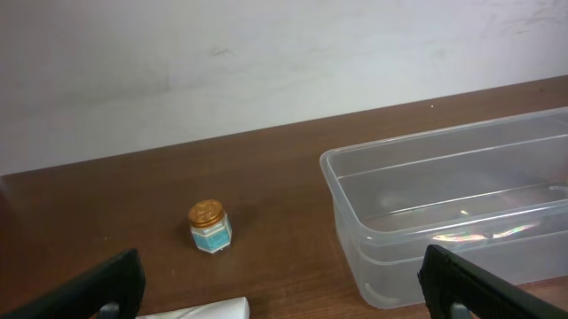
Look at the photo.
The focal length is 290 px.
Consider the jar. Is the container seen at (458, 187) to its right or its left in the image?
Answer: right
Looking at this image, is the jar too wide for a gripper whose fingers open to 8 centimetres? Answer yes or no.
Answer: no
